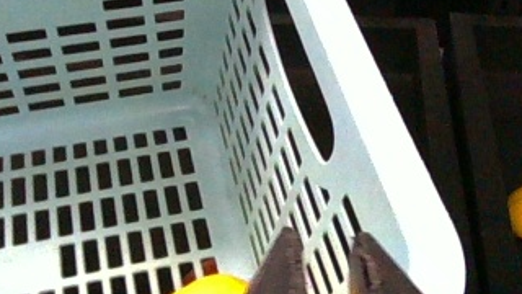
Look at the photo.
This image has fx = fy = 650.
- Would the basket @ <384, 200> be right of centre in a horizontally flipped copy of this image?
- no
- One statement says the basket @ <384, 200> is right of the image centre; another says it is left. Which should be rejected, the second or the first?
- the second
